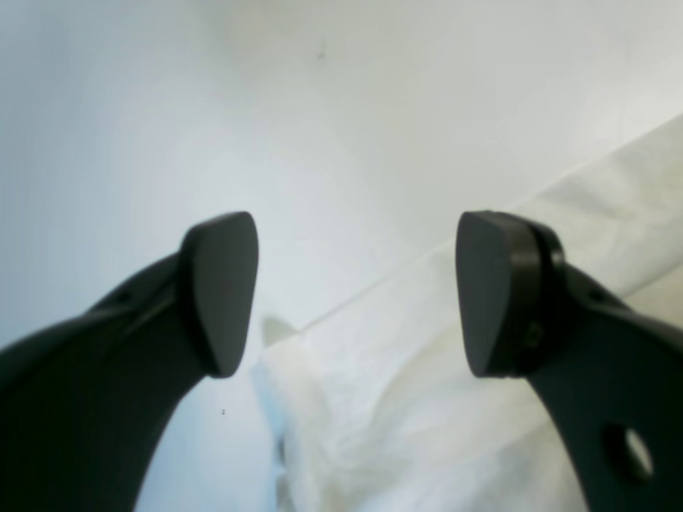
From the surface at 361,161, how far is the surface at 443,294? 9.2cm
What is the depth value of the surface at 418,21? 23.1cm
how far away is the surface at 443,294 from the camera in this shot 20.7cm
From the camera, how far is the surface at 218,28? 28.0cm
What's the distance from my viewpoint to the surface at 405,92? 22.8cm
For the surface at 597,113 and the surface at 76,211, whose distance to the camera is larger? the surface at 76,211
